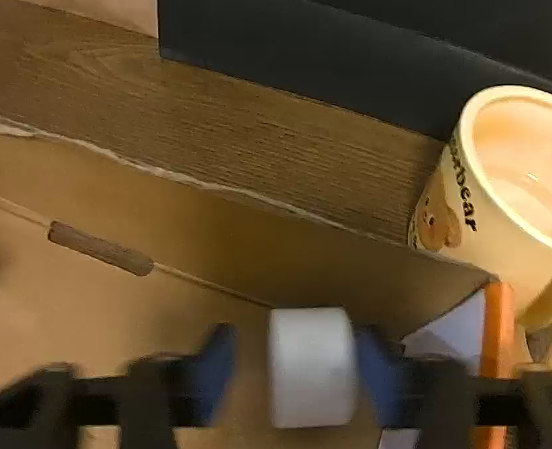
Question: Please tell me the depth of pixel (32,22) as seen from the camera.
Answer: 13.4 inches

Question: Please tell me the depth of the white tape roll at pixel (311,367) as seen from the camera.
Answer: 6.0 inches

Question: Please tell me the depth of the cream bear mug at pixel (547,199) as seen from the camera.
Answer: 8.7 inches

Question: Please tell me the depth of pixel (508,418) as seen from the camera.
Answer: 3.3 inches

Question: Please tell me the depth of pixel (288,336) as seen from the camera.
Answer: 6.2 inches

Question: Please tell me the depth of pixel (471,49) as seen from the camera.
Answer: 9.5 inches

